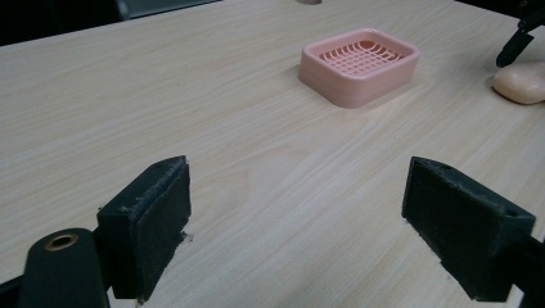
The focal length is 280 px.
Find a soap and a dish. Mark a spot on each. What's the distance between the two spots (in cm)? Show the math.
Soap: pixel (523, 84), depth ≈ 29.8 cm
Dish: pixel (347, 90), depth ≈ 27.3 cm
Difference across the image ≈ 19.8 cm
Depth difference = 29.8 − 27.3 = 2.5 cm
Straight-line distance = √(difference across the image² + depth difference²) = √(19.8² + 2.5²) = 20.0 cm
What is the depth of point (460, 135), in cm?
26.4
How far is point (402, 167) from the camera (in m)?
0.23
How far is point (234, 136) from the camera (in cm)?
24.8
